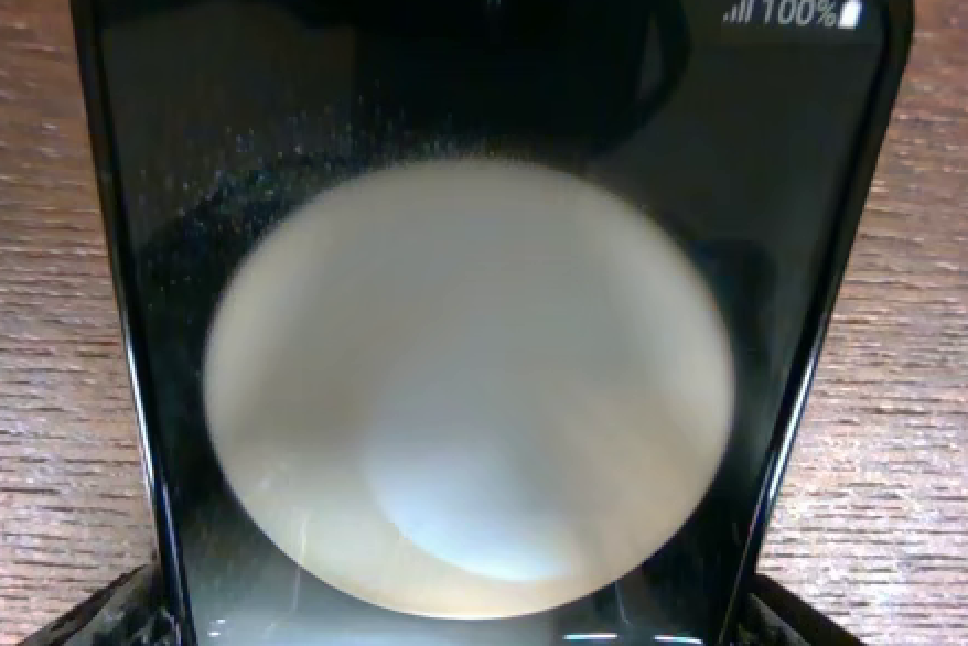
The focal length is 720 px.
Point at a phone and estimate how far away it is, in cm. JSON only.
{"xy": [682, 80], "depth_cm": 6.3}
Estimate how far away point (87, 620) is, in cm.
7.5
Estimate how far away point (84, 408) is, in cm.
8.6
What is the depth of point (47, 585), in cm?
9.7
